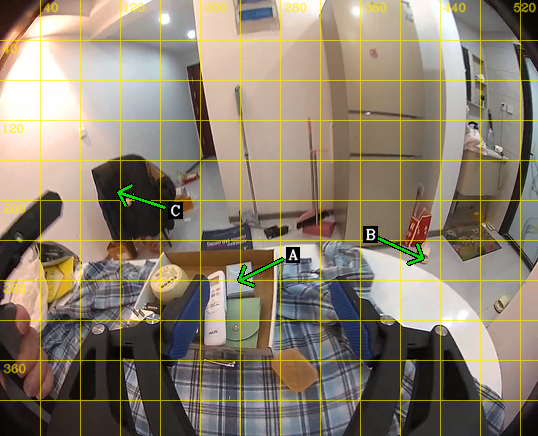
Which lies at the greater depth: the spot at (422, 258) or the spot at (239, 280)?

spot at (422, 258)

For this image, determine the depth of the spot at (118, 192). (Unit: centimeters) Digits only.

121.0

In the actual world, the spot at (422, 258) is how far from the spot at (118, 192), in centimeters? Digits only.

229.4

